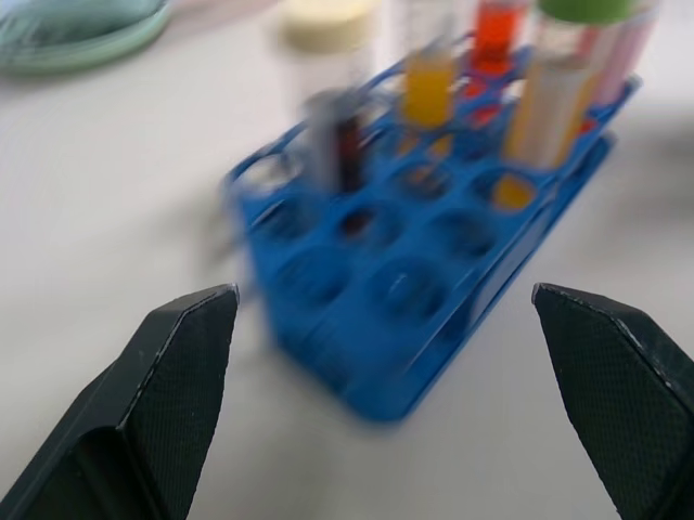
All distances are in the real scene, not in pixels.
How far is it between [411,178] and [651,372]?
0.146 m

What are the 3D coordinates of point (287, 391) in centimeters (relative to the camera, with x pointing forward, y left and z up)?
(17.4, 2.5, -5.3)

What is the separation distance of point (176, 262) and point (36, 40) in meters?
0.340

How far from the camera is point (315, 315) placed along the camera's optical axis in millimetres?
147

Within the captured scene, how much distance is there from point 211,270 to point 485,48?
201mm

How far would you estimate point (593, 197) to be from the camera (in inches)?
9.48

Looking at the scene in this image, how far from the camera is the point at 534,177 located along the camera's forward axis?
0.616 feet

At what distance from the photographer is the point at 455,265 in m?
0.156

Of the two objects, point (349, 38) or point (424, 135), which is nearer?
point (349, 38)

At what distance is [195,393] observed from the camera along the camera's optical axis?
7.6cm

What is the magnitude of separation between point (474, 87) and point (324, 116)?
0.421 feet

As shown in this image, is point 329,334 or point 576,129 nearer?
point 329,334

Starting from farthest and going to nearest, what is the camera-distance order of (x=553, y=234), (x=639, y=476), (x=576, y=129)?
(x=553, y=234) > (x=576, y=129) > (x=639, y=476)

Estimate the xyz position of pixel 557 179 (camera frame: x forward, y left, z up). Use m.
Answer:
(0.190, -0.093, 0.037)

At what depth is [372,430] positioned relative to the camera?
162mm

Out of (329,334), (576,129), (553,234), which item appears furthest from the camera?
(553,234)

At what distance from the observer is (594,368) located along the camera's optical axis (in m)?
0.078

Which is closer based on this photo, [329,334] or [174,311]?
[174,311]

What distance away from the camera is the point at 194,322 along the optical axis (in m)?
0.078

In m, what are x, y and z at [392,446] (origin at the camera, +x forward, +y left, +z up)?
(0.157, -0.016, -0.068)

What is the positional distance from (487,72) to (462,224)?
0.432ft

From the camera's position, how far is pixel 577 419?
84 millimetres

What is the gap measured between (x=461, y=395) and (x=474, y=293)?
4.3 centimetres
